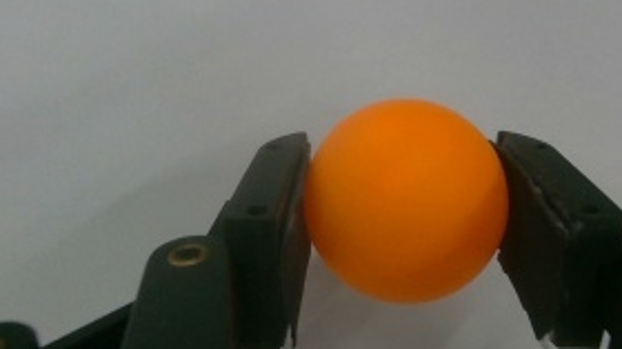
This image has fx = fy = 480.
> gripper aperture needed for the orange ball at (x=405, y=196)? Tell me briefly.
Side to side, the width of the orange ball at (x=405, y=196) is about 3.3 centimetres.
